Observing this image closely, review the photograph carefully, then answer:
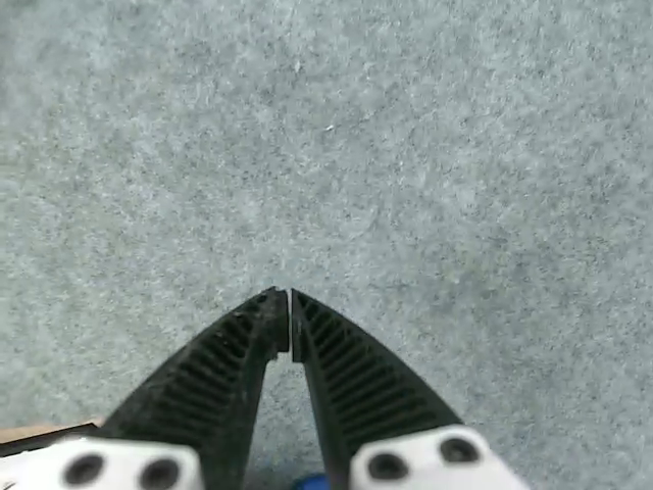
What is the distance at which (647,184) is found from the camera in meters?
0.25

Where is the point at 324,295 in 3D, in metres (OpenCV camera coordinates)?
(0.002, 0.030, 0.248)

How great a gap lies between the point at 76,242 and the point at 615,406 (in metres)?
0.33

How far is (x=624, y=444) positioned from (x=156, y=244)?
0.31 meters

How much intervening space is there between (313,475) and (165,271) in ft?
0.49

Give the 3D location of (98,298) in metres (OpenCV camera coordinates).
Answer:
(-0.113, 0.030, 0.236)

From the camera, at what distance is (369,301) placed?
0.824 ft

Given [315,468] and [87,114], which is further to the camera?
[315,468]

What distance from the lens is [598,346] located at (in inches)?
10.83

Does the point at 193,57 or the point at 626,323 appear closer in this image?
the point at 193,57

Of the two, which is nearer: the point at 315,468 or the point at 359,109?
the point at 359,109

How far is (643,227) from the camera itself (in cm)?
25.7

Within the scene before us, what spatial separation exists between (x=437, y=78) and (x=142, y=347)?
203mm

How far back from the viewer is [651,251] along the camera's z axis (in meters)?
0.26

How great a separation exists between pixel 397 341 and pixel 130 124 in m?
0.18

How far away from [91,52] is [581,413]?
0.33m

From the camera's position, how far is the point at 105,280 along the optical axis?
234mm

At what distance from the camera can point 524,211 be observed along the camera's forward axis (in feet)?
0.81

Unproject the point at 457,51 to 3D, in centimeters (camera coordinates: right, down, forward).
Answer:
(6.6, -9.0, 22.3)

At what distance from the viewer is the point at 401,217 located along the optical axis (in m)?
0.24

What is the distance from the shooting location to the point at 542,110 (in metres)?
0.23
